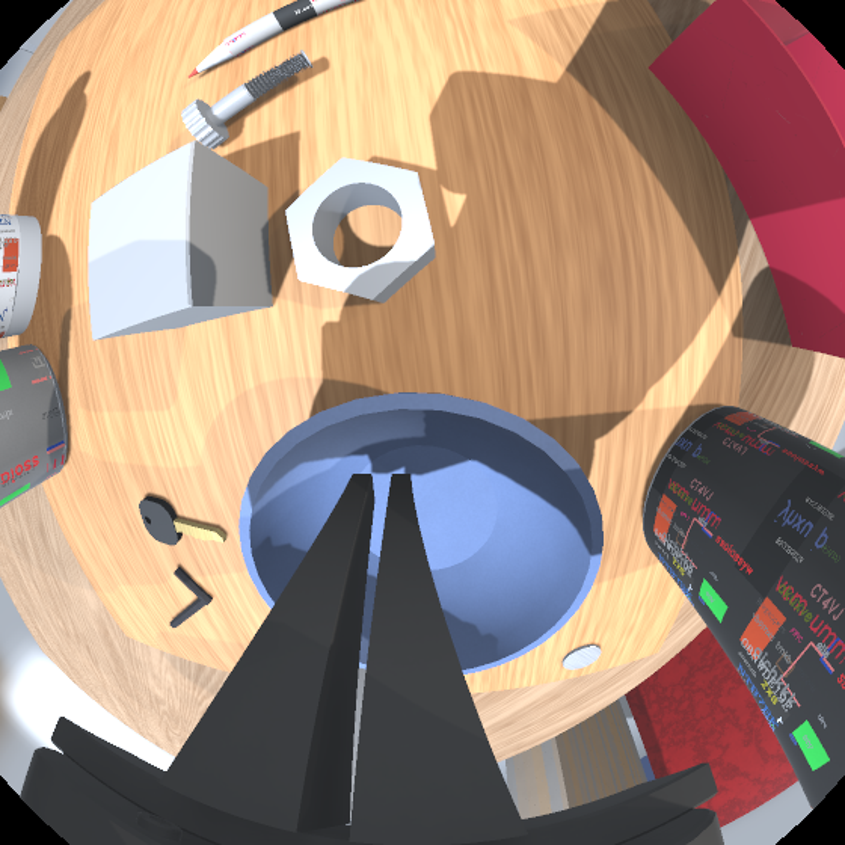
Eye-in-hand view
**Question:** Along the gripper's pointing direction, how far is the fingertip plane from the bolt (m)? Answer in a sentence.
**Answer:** In the pointing direction, the distance still to close between the jaws and the bolt is 0.023 metres.

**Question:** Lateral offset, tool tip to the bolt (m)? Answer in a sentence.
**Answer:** Lining my fingers up with the bolt takes a sideways move of 0.052 metres left.

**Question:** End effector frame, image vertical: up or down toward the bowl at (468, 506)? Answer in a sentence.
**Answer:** From the wrist cam's viewpoint, getting the tool on the bowl means going down.

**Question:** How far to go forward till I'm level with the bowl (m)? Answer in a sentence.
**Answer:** The forward distance from the fingertips along the tool axis to the bowl is 0.006 metres.

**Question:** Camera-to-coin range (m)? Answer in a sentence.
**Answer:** Relative to the camera, the coin sits at a depth of 0.128 metres.

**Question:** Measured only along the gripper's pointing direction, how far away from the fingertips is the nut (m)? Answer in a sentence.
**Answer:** The approach-axis offset between the TCP and the nut is 0.016 metres.

